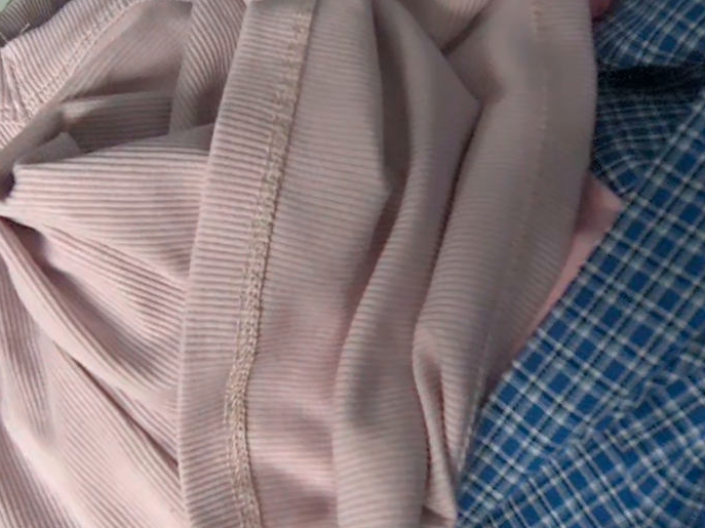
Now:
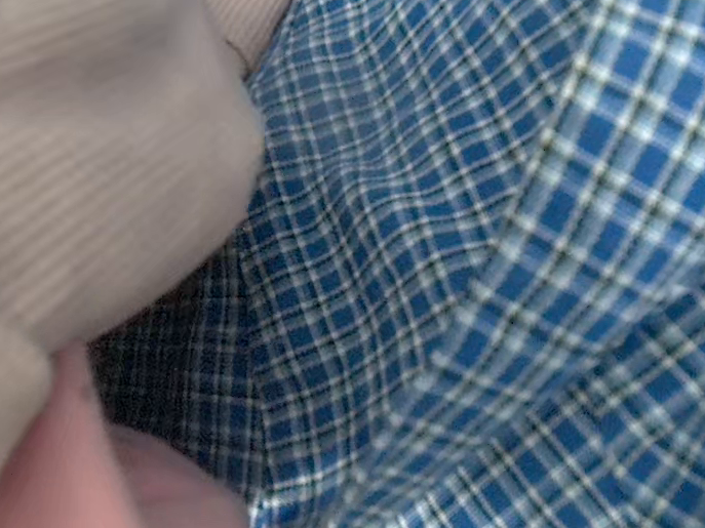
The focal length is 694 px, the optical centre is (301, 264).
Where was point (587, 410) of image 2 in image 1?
[616, 447]
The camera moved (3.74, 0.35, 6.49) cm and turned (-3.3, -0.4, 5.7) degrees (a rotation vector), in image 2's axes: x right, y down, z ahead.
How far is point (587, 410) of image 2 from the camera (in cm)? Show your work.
Match in image 1: (616, 447)
Lens distortion: small, but non-square pixels can throw off triangulation
Depth by eye ≈ 10.1 cm
